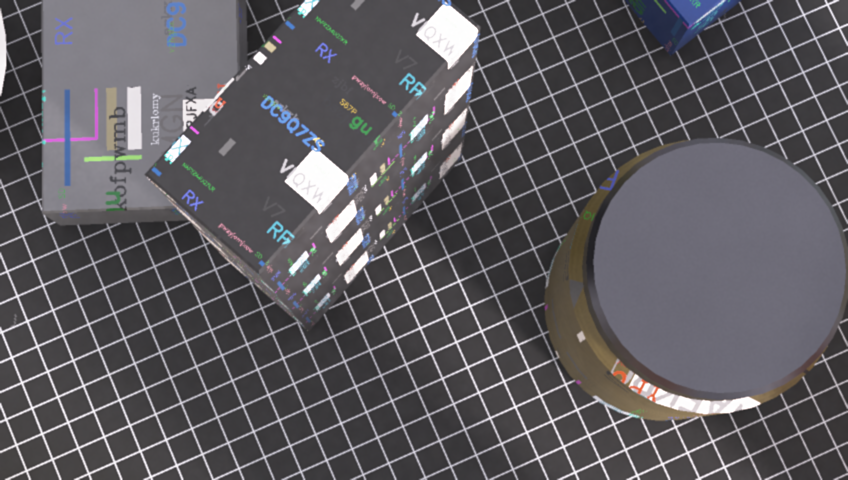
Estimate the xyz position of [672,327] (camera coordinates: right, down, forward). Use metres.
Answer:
(0.074, 0.026, 0.437)

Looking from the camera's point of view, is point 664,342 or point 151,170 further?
point 664,342

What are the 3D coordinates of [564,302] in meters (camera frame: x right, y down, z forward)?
(0.046, 0.020, 0.478)

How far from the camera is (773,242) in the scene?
441 millimetres

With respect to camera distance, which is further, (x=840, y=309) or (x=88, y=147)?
(x=88, y=147)

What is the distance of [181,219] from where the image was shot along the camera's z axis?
55.4cm

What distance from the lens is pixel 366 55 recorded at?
388 mm

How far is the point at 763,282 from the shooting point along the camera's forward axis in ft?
1.439

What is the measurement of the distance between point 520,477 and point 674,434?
60 mm

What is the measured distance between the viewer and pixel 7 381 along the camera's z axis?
54.8cm

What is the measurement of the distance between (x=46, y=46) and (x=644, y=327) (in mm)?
249

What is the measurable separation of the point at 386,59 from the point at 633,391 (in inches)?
5.49

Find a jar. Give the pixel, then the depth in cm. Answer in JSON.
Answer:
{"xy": [698, 281], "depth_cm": 43.9}

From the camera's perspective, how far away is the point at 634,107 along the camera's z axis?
0.565 m

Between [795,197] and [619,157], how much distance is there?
0.126 m

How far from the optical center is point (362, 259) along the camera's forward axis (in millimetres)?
531

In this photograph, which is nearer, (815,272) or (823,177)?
(815,272)

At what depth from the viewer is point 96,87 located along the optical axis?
535 mm
